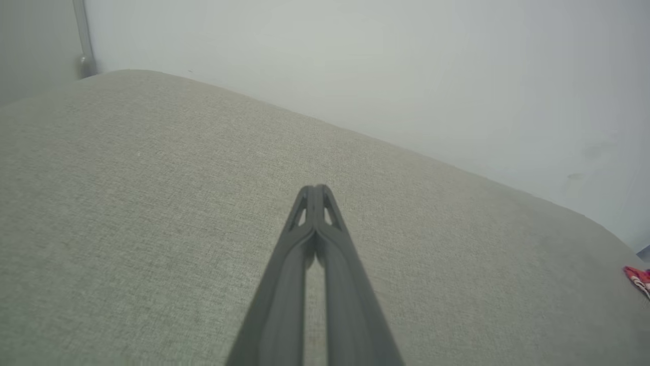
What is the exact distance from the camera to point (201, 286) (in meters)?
0.176

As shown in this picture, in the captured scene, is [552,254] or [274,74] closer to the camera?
[552,254]

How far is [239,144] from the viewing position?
31.9 centimetres

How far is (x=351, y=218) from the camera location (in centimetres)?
26.9

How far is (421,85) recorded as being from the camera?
24.09 inches

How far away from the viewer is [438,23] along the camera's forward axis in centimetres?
53.7

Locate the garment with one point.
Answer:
[639,277]

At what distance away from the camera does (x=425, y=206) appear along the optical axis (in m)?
0.332

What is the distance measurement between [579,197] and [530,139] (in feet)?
0.987

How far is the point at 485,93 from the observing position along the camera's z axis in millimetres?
606

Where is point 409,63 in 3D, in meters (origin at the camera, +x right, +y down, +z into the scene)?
(0.202, -0.263, 0.587)

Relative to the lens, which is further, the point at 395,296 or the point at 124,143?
the point at 124,143

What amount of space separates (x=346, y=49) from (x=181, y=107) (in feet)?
1.309

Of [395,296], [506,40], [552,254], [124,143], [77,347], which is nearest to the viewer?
[77,347]

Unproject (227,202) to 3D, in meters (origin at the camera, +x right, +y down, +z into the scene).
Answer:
(-0.093, 0.027, 0.238)

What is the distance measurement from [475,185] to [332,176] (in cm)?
28.7

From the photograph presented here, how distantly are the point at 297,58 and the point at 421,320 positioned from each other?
23.35 inches

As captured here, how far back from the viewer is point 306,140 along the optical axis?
0.379 metres
